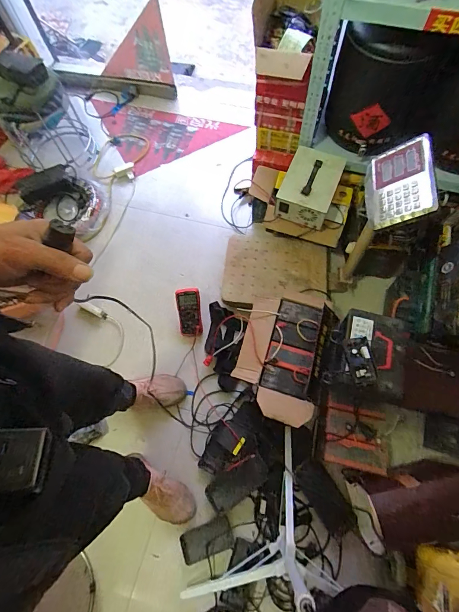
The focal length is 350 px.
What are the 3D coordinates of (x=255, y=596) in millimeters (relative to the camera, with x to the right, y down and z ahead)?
(76, 840, 1066)

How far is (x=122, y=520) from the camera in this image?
114.3 centimetres

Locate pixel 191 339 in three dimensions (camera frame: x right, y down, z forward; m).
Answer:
(-0.148, 0.128, 1.380)

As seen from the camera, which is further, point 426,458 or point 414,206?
point 426,458

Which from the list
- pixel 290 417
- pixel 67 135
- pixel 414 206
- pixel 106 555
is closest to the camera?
pixel 414 206

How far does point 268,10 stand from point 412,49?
0.50 m

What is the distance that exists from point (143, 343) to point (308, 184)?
894 millimetres

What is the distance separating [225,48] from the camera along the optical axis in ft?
7.55

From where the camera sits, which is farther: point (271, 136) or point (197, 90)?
point (197, 90)

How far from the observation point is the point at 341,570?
107.8 cm

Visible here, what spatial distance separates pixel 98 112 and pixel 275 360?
1650 mm

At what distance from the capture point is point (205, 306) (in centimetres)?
142.1

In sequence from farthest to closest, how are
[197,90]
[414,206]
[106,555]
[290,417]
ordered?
[197,90]
[106,555]
[290,417]
[414,206]

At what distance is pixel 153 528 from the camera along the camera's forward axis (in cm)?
113.9

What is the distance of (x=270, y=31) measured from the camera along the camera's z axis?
111.0cm

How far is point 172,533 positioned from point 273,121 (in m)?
1.49

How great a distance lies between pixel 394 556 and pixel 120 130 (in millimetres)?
2101

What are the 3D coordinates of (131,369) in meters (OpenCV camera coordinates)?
(-0.384, 0.244, 1.389)

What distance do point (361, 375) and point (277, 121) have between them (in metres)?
0.99

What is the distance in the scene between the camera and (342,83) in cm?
111.5

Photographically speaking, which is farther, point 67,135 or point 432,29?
point 67,135

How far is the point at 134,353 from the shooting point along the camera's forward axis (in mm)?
1409

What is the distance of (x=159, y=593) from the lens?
109.6cm
